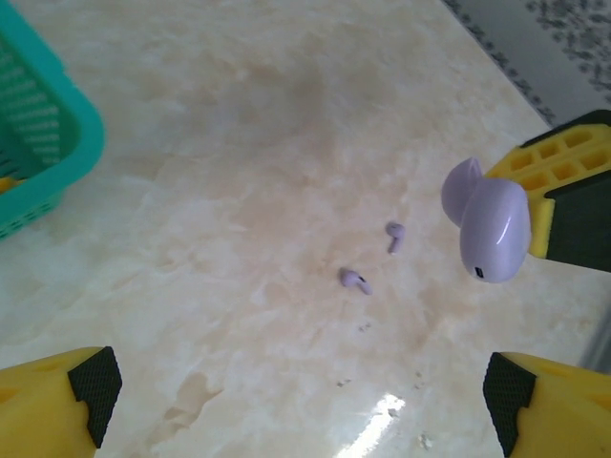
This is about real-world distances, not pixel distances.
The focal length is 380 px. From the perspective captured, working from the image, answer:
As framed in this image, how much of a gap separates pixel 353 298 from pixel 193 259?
0.15 meters

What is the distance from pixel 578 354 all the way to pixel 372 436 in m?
0.28

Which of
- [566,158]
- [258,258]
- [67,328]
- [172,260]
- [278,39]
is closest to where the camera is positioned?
[566,158]

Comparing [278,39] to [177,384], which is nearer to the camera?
[177,384]

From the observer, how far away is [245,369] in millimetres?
306

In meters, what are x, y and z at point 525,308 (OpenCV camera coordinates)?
(0.259, 0.088, 0.425)

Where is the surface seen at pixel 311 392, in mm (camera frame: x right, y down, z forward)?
(11, 136, 318)

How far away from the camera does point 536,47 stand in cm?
57.0

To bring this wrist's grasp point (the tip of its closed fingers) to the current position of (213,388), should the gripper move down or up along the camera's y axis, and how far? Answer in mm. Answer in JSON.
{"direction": "down", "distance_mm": 89}

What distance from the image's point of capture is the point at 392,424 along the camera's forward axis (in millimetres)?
333

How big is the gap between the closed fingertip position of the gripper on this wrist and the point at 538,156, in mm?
160

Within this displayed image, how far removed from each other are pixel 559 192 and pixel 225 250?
0.814 feet

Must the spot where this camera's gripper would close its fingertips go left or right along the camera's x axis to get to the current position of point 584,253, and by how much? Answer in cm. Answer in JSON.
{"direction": "right", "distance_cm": 12.9}

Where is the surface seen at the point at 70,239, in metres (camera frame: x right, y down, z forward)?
(-0.179, 0.006, 0.290)

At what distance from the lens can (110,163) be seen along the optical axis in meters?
0.32

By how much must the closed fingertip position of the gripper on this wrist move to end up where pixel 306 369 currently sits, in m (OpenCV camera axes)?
(0.006, 0.084, 0.229)

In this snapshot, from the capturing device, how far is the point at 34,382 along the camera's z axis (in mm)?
74

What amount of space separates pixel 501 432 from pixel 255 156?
0.32 m

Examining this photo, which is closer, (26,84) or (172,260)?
(26,84)

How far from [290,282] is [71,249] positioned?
18.0 centimetres

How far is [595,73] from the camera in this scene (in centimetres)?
53.8

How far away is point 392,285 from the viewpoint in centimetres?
37.6

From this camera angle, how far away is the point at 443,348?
373 millimetres

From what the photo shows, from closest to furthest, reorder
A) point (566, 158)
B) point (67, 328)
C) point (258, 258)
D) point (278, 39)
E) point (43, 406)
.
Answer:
point (43, 406), point (566, 158), point (67, 328), point (258, 258), point (278, 39)

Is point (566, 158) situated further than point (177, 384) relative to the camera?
No

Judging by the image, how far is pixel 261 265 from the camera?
0.34 metres

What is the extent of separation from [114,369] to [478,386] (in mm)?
380
